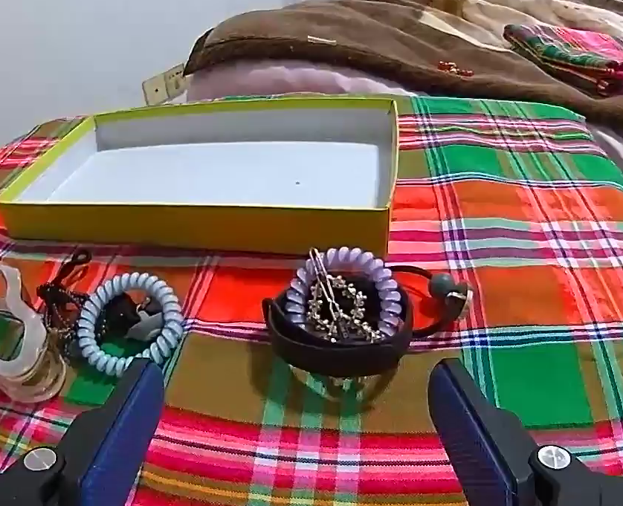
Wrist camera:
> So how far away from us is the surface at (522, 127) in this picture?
358 millimeters
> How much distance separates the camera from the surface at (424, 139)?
350 millimeters
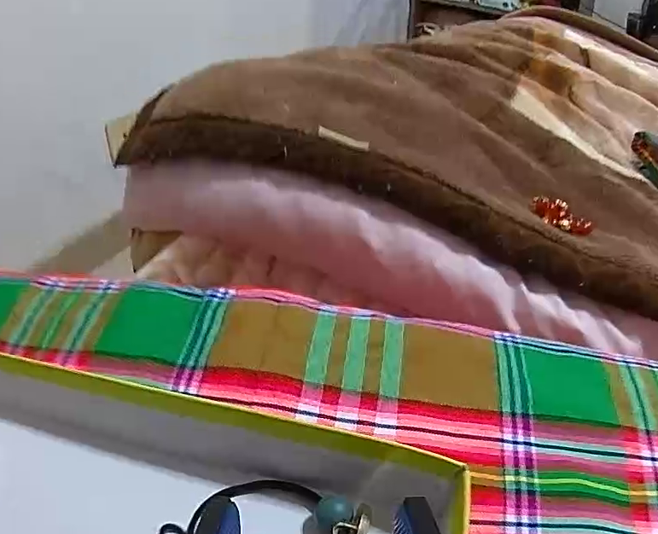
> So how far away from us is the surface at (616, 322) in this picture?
319 millimeters
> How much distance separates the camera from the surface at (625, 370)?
224 millimeters
